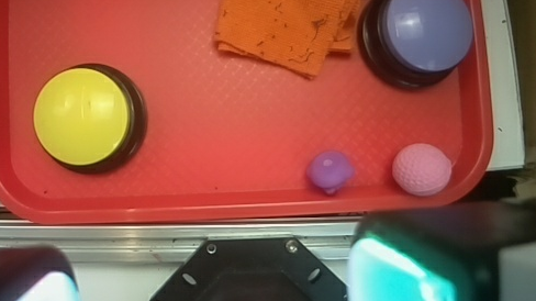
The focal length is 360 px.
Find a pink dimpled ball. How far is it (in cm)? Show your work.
Position in the image: (423, 168)
Endpoints: (401, 149), (442, 190)
Apparent size = sqrt((442 - 401)**2 + (190 - 149)**2) = 58 px
Physical size ~ 4.2 cm
Distance from the camera = focal length * physical size / apparent size = 360 * 4.2 / 58 = 26.1 cm
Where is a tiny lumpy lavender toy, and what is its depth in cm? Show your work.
Position in the image: (332, 168)
Endpoints: (315, 186), (345, 156)
Apparent size = sqrt((345 - 315)**2 + (186 - 156)**2) = 42 px
Physical size ~ 3.2 cm
Distance from the camera = focal length * physical size / apparent size = 360 * 3.2 / 42 = 27.4 cm
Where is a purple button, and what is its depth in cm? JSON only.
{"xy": [425, 26], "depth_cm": 26.4}
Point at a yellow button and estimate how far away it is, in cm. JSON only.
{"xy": [81, 114], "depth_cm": 25.8}
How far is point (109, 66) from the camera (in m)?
0.292
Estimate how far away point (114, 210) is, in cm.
27.8
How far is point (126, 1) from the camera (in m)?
0.294
